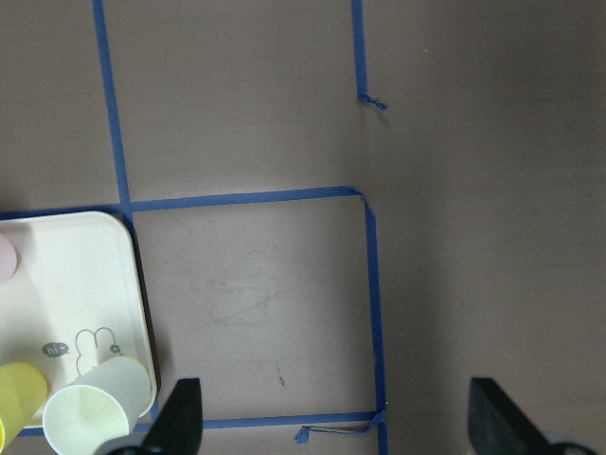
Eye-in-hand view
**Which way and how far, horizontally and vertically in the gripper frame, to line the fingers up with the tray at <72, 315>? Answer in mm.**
Move 234 mm left and 51 mm down.

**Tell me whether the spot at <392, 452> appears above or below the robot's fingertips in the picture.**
In the picture, the spot at <392, 452> is below the robot's fingertips.

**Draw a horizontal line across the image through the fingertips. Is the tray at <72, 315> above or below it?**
The tray at <72, 315> appears above the fingertips in the image.

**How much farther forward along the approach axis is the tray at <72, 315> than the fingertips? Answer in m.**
Roughly 0.251 m.

